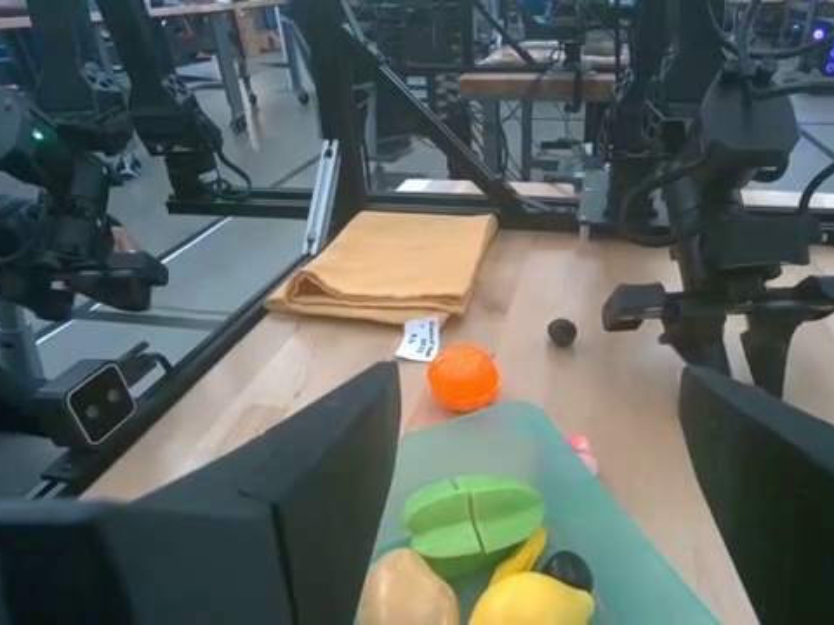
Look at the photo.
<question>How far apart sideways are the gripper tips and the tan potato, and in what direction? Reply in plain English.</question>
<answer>Close to 0.045 m left.</answer>
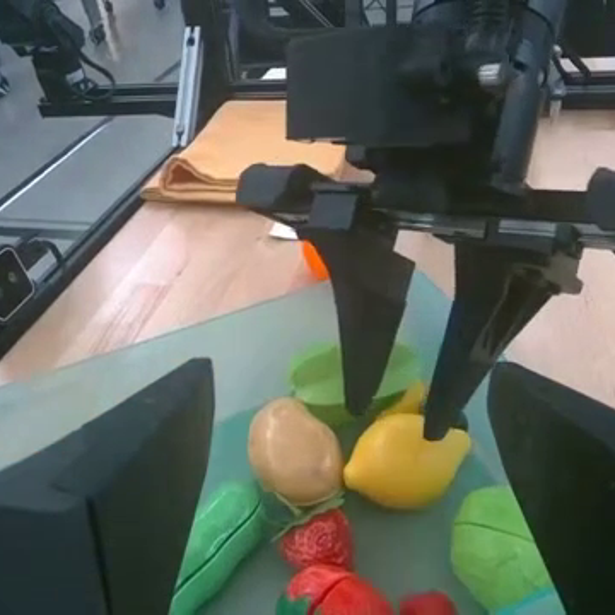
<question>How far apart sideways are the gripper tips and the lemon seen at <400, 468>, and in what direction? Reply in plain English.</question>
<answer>Close to 0.033 m right.</answer>
